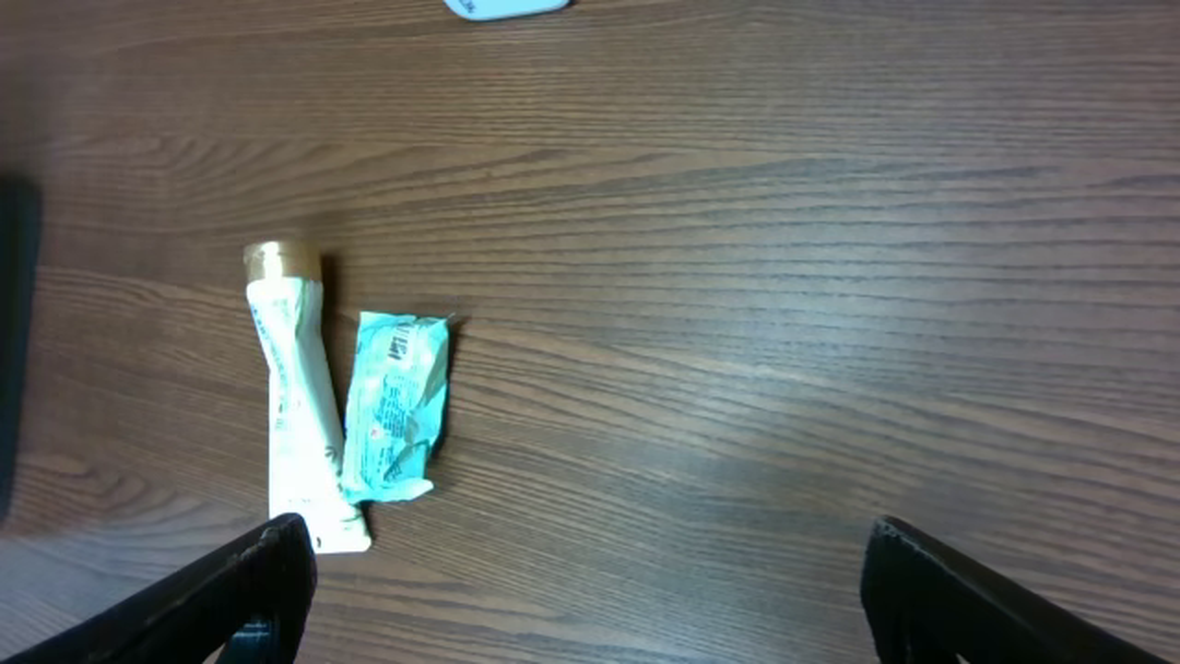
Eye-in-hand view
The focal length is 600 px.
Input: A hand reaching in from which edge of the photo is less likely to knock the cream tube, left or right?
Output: right
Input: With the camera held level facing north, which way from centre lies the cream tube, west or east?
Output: west
